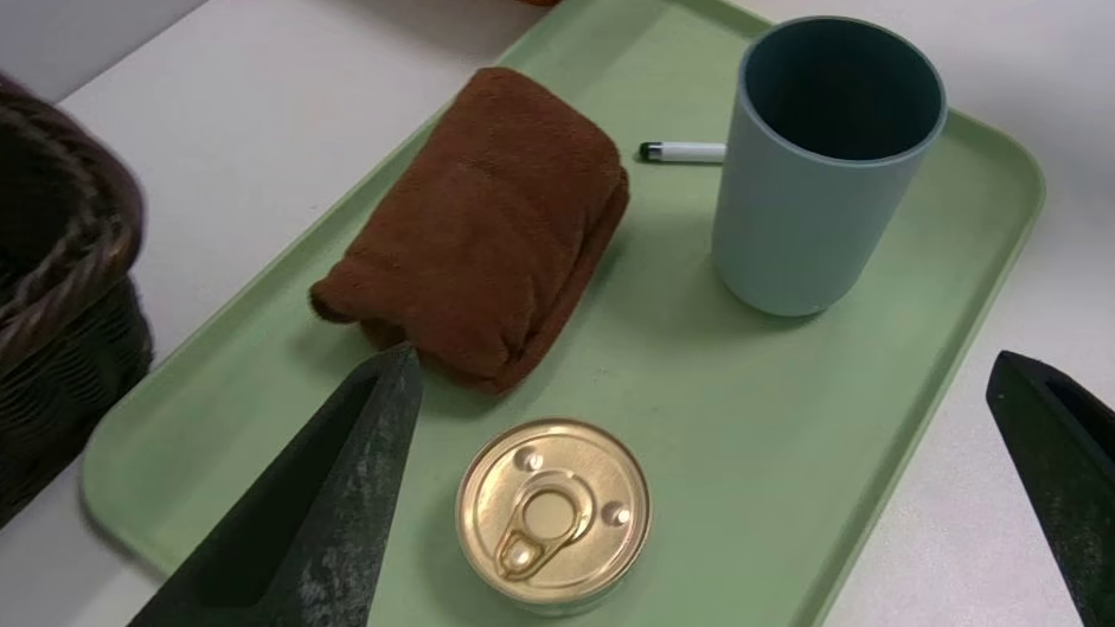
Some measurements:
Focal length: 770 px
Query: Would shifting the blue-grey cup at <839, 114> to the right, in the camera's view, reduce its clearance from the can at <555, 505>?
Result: no
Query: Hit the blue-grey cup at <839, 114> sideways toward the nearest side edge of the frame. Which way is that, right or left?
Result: right
